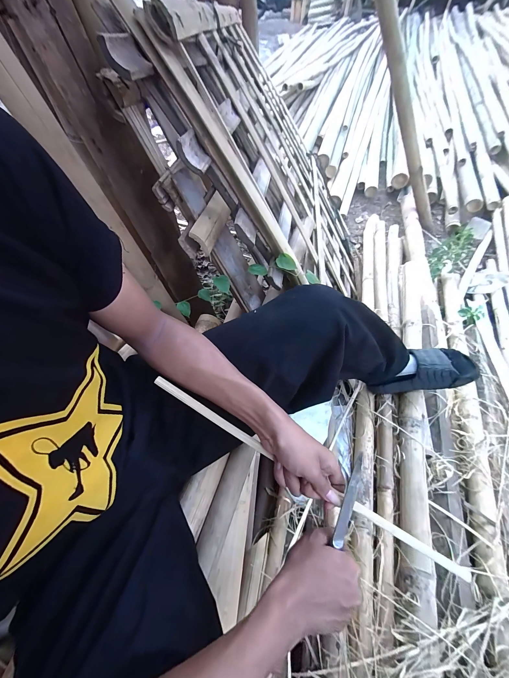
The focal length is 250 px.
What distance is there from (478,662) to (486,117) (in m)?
2.787

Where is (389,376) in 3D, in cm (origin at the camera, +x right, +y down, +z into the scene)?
(35.1, 9.7, 65.2)

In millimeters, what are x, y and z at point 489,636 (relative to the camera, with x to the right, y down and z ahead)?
(391, 496, 424)

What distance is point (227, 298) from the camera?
3.882 feet

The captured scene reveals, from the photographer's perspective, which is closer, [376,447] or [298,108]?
[376,447]

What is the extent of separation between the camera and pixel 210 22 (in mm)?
493

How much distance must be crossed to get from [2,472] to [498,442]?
0.953 meters

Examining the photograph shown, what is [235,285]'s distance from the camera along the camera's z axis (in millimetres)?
548

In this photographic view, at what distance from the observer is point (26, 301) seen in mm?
171

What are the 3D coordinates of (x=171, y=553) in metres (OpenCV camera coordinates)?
(-0.106, 0.275, 0.327)

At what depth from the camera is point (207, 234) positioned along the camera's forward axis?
43.5 centimetres

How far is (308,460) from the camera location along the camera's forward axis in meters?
0.302

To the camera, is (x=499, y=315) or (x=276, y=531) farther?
(x=499, y=315)

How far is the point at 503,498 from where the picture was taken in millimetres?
588

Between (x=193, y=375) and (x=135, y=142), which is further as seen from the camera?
(x=135, y=142)

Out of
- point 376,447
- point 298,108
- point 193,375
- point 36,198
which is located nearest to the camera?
point 36,198

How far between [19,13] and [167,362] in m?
0.470

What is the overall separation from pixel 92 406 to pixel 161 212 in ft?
1.542

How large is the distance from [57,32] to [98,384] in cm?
48.5

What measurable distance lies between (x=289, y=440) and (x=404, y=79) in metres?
1.347

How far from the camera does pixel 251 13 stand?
994 millimetres

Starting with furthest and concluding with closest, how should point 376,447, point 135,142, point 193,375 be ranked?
point 376,447, point 135,142, point 193,375

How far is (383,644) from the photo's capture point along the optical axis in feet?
1.382
